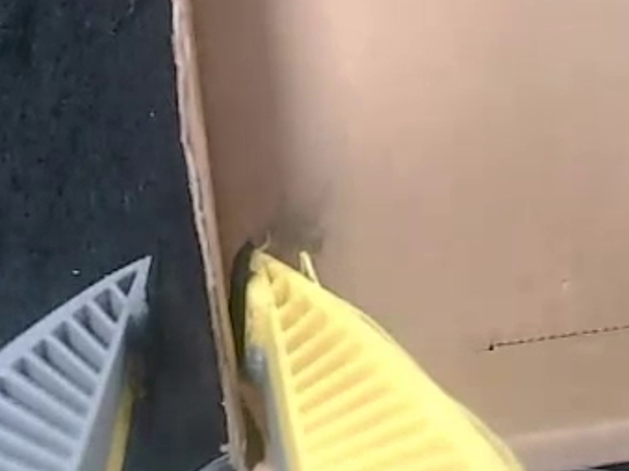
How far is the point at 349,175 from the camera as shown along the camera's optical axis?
6.22 inches

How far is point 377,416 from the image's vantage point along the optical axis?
0.10 metres

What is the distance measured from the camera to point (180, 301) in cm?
15.8

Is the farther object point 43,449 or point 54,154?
point 54,154

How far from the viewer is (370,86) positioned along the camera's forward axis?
0.16 m

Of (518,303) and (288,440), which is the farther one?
(518,303)

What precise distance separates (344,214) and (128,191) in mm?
41

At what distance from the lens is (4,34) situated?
0.507 ft

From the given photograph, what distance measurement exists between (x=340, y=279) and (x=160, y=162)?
4.0 cm

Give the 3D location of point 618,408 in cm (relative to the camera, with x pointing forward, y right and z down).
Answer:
(14.1, 4.8, 2.7)

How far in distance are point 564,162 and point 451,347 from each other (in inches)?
1.62

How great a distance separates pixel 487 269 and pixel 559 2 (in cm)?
5.4

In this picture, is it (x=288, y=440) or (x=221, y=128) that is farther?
(x=221, y=128)

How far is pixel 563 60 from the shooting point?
164 millimetres

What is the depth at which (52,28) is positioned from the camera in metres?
0.16

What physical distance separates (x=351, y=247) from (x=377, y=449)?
6.3cm

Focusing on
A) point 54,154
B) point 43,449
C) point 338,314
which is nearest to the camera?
point 43,449

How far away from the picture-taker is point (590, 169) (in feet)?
0.54

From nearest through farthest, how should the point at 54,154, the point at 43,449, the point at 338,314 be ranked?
the point at 43,449, the point at 338,314, the point at 54,154

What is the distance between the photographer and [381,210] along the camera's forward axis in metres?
0.16

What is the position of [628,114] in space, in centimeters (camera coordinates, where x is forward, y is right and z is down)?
(16.5, 6.0, -2.3)

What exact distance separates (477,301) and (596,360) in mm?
23

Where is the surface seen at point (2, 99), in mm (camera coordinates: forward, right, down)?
(154, -59, -26)
